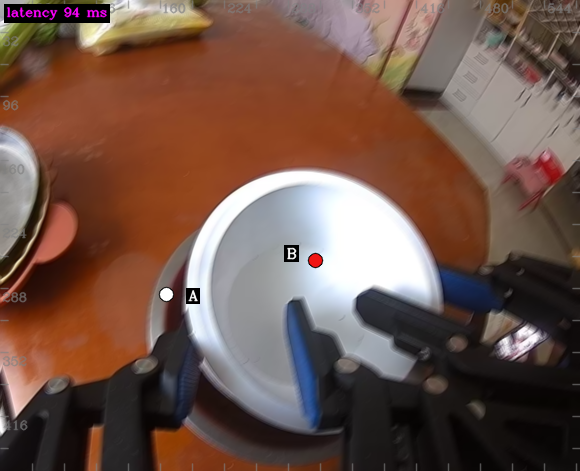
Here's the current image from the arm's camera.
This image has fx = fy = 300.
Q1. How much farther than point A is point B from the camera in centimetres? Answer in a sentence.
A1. Point B is farther by 3 cm.

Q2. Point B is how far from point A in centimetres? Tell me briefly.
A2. Somewhere around 8 cm.

